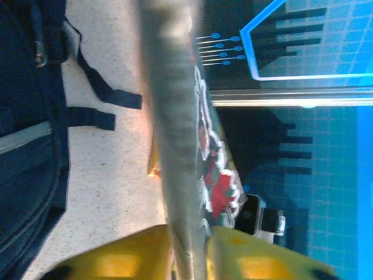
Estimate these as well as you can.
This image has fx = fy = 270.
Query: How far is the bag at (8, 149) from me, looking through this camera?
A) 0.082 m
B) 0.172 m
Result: B)
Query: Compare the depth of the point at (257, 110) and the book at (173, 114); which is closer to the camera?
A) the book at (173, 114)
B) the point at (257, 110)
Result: A)
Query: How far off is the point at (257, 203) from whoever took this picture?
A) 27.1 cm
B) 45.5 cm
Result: A)
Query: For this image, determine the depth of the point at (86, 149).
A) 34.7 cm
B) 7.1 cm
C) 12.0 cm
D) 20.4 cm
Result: A)
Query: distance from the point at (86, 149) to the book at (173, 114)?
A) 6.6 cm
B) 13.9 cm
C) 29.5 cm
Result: C)
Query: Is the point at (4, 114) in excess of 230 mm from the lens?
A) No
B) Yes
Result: A)
